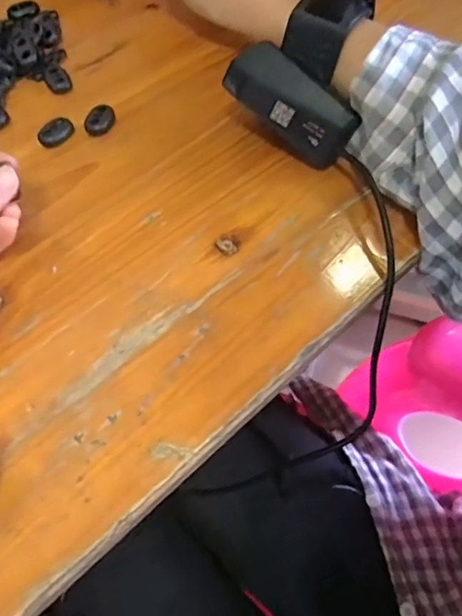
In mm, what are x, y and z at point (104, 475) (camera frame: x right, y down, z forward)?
(-51, 67, 214)

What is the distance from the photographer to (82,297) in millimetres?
251

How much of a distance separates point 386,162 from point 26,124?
211mm

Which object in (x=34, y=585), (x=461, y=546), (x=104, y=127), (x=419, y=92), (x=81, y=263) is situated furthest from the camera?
(x=461, y=546)

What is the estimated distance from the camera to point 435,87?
226 mm

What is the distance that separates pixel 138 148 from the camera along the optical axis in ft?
0.966

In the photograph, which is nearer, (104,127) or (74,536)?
(74,536)

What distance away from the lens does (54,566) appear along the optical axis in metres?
0.200

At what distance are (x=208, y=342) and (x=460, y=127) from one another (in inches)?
6.05

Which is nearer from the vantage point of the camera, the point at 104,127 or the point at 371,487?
the point at 104,127

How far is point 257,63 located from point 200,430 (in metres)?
0.186

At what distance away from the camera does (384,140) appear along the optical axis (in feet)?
0.795

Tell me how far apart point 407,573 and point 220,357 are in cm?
29.8

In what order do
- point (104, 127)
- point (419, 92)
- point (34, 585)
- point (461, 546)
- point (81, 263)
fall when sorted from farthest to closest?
point (461, 546) → point (104, 127) → point (81, 263) → point (419, 92) → point (34, 585)

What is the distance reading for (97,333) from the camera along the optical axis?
241 millimetres

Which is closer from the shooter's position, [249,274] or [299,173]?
[249,274]

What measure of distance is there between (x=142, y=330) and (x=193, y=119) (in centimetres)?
13.6

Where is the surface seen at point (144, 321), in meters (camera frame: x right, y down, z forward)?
(-0.041, 0.006, 0.243)

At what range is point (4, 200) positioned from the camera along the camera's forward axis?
0.233 m

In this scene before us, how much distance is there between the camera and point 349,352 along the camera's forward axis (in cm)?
106.3

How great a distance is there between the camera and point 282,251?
25.7 cm

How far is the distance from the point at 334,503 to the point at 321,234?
273 mm

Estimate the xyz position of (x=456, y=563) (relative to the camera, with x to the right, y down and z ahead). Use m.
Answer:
(0.182, 0.205, 0.425)
